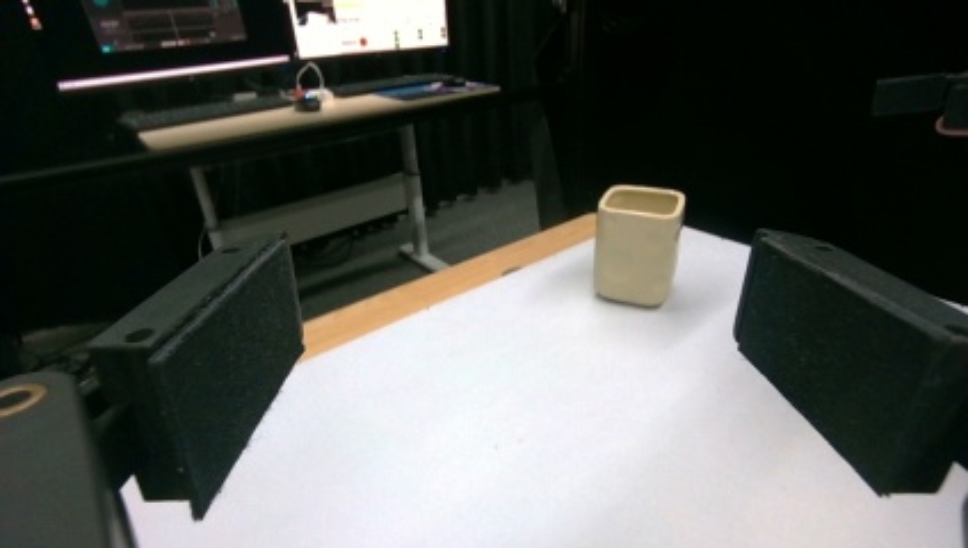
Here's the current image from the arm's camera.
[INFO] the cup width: 0.08 m
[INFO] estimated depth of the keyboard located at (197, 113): 1.28 m
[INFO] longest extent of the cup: 0.13 m
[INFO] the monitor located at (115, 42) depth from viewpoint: 1.23 m
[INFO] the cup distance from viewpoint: 0.51 m
